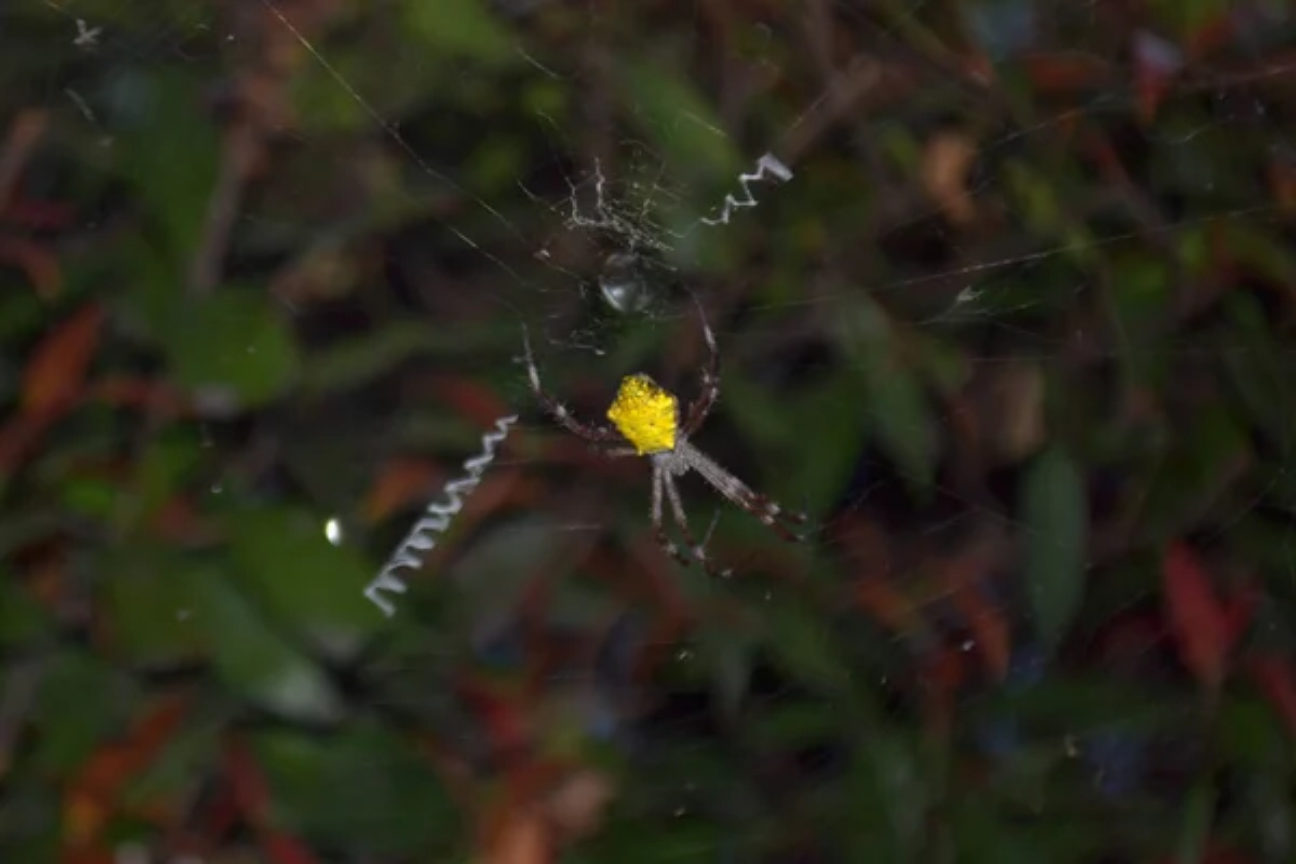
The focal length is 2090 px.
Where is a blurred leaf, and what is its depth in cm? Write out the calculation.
Position in the image: (1055, 543)
Edge pixels: (1055, 446), (1055, 646)
Apparent size = 646 - 446 = 200 px
True size: about 4.8 cm
Distance = focal length * true size / apparent size = 2090 * 4.8 / 200 = 50.2 cm
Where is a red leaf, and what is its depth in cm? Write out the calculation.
Position in the image: (1197, 616)
Edge pixels: (1176, 543), (1219, 685)
Apparent size = sqrt((1219 - 1176)^2 + (685 - 543)^2) = 148 px
True size: about 3.6 cm
Distance = focal length * true size / apparent size = 2090 * 3.6 / 148 = 50.8 cm
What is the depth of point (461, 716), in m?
0.485
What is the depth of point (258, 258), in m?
0.481
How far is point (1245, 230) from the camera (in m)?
0.498
